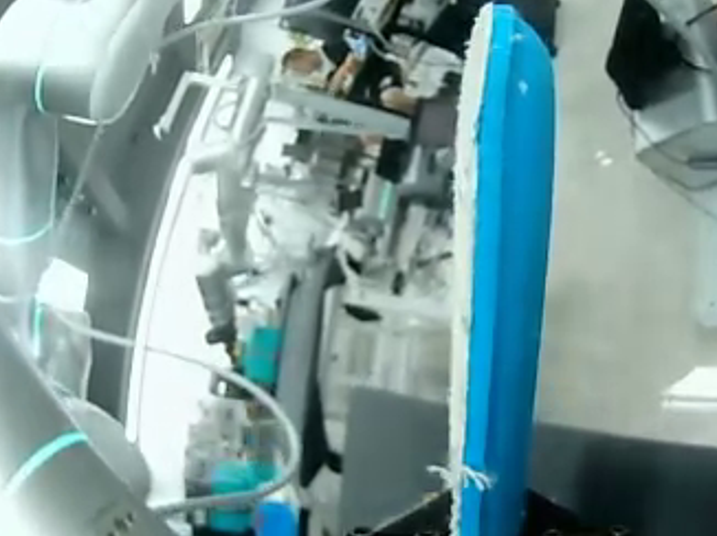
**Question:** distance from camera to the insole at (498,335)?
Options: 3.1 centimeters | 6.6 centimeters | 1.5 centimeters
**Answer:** 6.6 centimeters

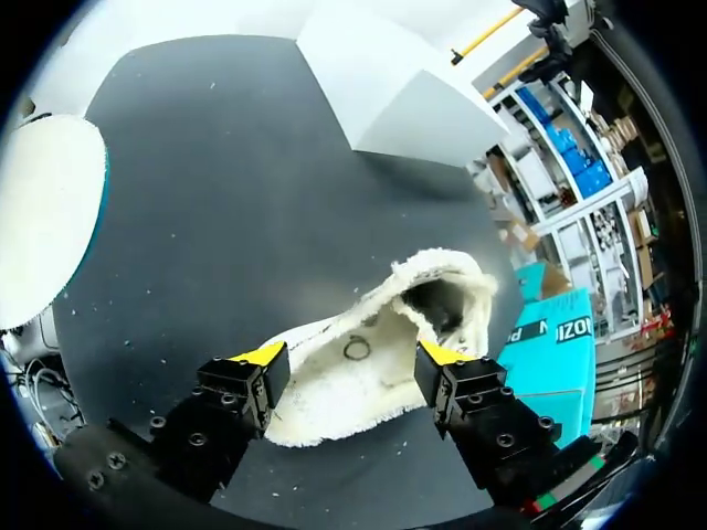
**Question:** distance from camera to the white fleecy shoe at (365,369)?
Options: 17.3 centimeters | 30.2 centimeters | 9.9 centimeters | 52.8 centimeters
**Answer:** 17.3 centimeters

